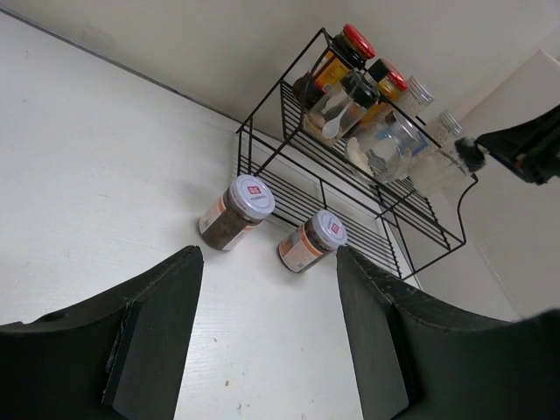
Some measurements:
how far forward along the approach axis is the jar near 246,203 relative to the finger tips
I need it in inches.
The jar near 246,203 is 7.2 in ahead.

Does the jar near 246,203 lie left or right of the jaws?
The answer is left.

